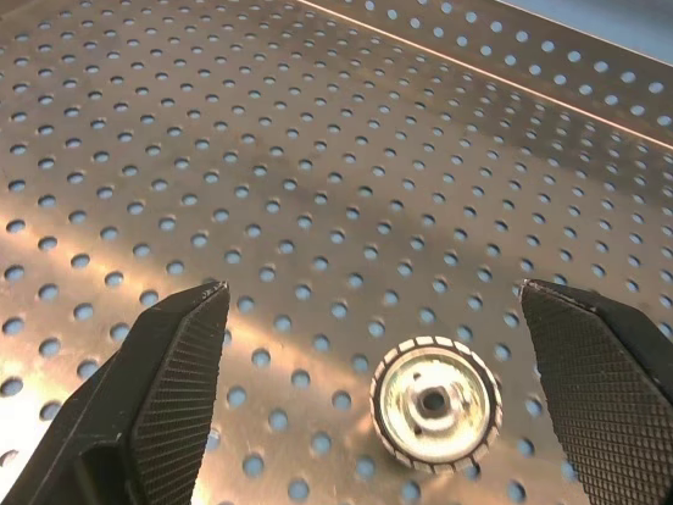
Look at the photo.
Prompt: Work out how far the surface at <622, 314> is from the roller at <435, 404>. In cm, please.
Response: 7.6

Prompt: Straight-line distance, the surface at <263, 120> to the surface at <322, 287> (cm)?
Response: 10.1

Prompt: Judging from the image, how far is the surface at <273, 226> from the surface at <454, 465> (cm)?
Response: 11.3

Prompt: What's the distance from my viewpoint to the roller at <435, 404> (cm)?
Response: 14.3

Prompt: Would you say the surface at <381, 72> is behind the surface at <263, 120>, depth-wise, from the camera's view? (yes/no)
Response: Yes.

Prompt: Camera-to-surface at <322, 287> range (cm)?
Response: 18.9

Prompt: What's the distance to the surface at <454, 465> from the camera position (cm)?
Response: 13.7

